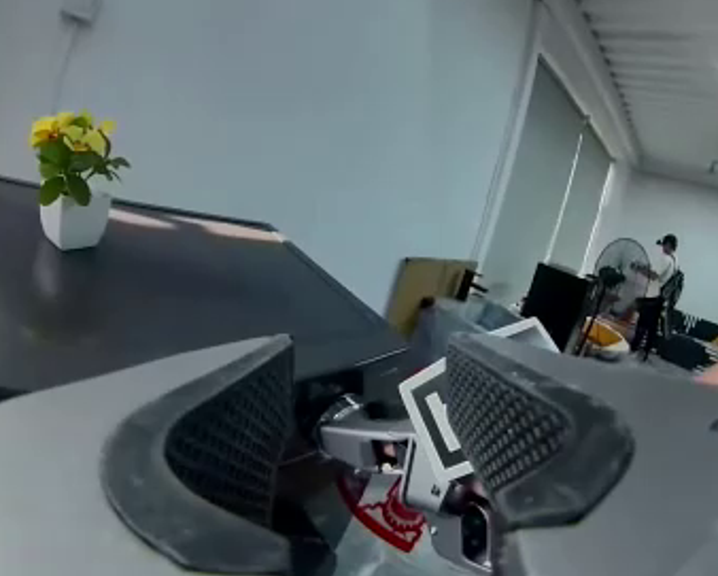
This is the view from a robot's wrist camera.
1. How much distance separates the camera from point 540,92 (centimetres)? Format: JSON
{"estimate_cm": 194.0}
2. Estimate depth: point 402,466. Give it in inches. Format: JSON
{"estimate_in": 8.6}
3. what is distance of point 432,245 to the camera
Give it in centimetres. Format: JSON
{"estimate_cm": 157.5}
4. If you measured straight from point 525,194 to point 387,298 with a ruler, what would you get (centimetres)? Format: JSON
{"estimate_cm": 163.3}
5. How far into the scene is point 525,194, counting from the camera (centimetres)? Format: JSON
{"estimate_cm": 232.6}
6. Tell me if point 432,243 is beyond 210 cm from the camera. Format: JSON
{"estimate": false}
